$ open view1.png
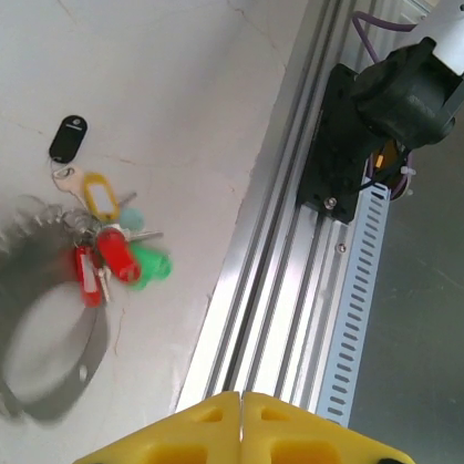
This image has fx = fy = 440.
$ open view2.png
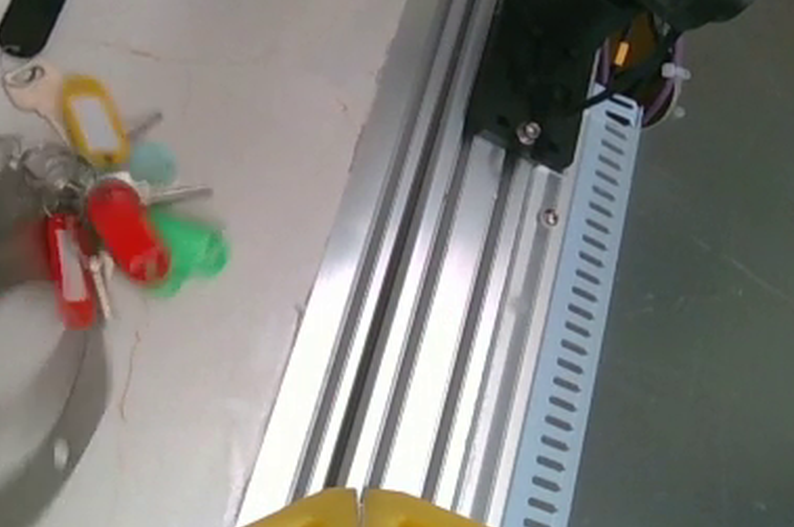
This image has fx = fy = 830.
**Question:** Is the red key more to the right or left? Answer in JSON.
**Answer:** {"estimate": "left"}

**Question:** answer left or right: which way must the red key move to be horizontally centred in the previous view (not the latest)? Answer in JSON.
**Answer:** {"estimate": "right"}

